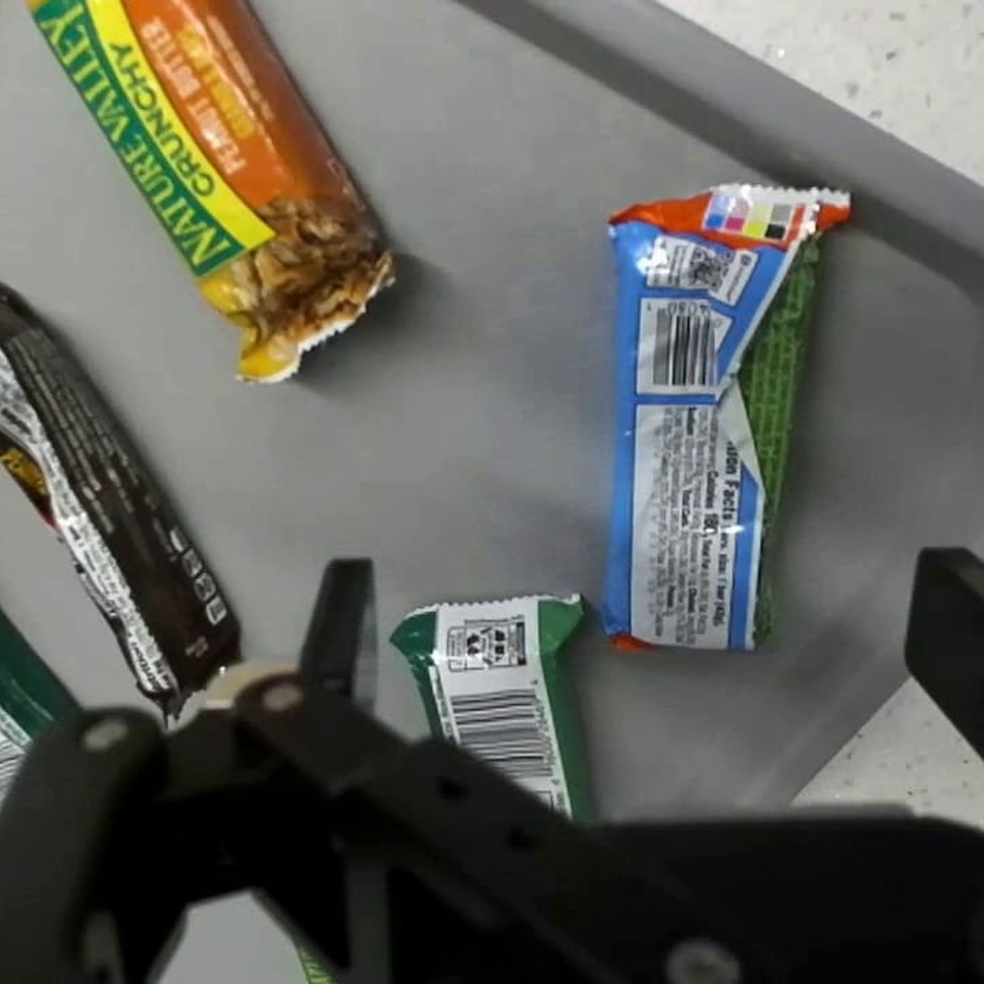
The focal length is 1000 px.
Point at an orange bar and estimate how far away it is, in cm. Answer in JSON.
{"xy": [235, 172], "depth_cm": 22.3}
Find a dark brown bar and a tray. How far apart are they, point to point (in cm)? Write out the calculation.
Dark brown bar: at (85, 492), depth ≈ 27.3 cm
Tray: at (502, 410), depth ≈ 26.7 cm
Gap in the image plane ≈ 11.6 cm
Depth gap = 27.3 − 26.7 = 0.6 cm
Straight-line distance = √(gap in the image plane² + depth gap²) = √(11.6² + 0.6²) = 11.6 cm
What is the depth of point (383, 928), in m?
0.095
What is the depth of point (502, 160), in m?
0.239
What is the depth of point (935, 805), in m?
0.306
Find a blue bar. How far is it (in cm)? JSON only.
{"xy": [686, 465], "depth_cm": 24.7}
